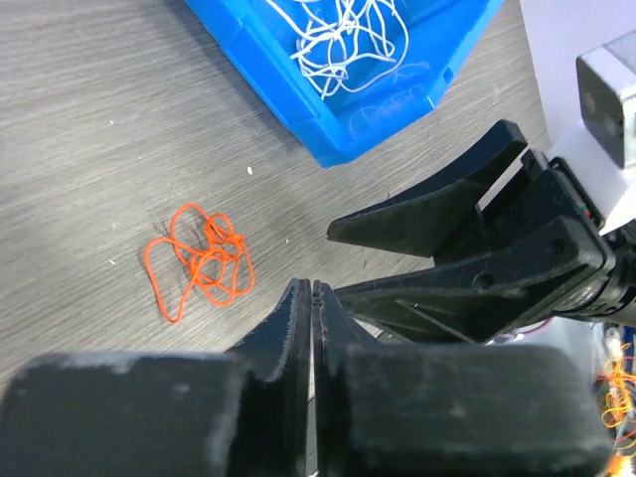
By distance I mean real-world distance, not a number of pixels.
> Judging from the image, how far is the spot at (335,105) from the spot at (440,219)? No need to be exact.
15 cm
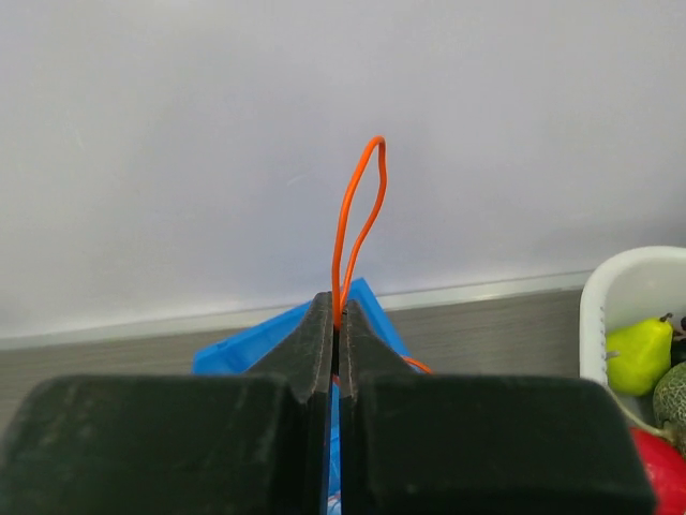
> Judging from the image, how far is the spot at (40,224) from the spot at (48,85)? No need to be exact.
19 cm
